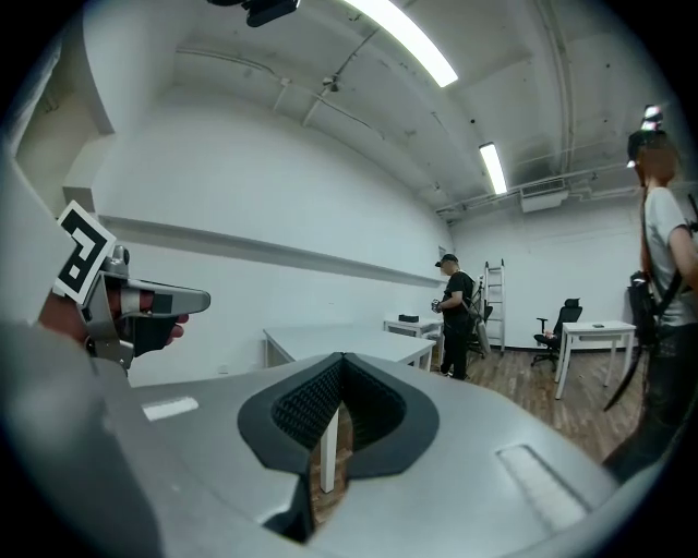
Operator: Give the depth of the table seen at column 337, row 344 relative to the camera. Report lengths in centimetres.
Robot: about 98.8 centimetres
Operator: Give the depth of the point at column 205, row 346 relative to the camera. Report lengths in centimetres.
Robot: about 100.8 centimetres
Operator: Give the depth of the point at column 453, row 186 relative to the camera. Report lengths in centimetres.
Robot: about 257.1 centimetres
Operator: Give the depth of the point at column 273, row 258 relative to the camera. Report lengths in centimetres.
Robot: about 140.4 centimetres
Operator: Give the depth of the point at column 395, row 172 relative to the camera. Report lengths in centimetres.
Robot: about 231.8 centimetres
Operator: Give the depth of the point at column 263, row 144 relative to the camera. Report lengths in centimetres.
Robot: about 125.8 centimetres
